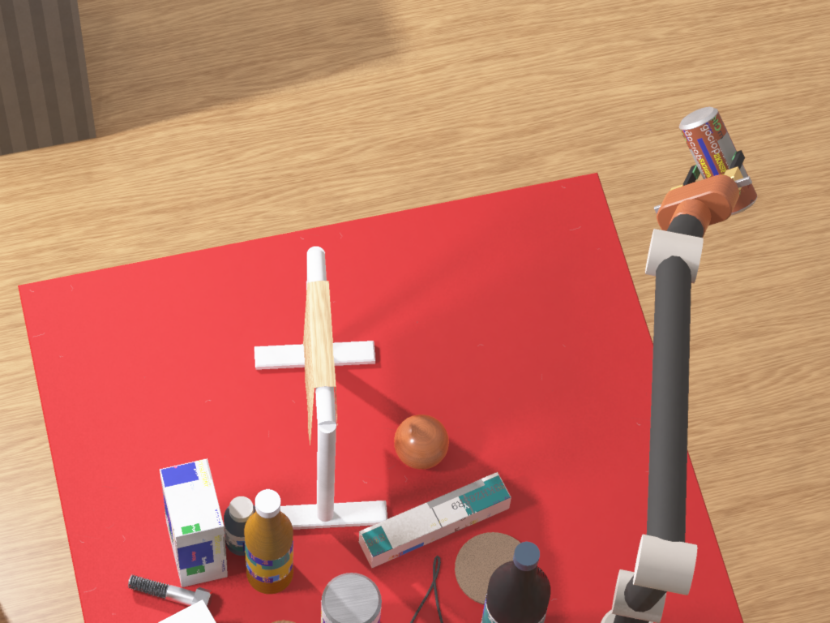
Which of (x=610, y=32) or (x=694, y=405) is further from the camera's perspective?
(x=610, y=32)

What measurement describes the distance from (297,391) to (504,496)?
1.045ft

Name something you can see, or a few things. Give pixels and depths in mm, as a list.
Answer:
- bottle [518,589]: 2938 mm
- box [434,519]: 3185 mm

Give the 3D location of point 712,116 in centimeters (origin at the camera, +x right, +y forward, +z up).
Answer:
(37.3, 310.6, 24.4)

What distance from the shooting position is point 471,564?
10.481ft

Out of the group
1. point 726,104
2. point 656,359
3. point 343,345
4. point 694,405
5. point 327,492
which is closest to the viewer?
point 656,359

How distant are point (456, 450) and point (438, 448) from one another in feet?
0.22

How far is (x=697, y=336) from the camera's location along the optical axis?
4.35m

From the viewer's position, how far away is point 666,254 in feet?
9.54

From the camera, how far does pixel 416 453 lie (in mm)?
3205

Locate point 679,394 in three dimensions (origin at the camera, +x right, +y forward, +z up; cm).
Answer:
(29.7, 278.1, -9.3)

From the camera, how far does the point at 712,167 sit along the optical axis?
312.3 cm

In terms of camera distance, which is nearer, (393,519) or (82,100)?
(393,519)

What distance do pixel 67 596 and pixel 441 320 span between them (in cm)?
104.5

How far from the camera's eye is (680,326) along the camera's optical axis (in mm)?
2842

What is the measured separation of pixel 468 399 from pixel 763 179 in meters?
1.37

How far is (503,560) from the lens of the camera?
320.0 cm

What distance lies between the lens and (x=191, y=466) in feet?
10.05
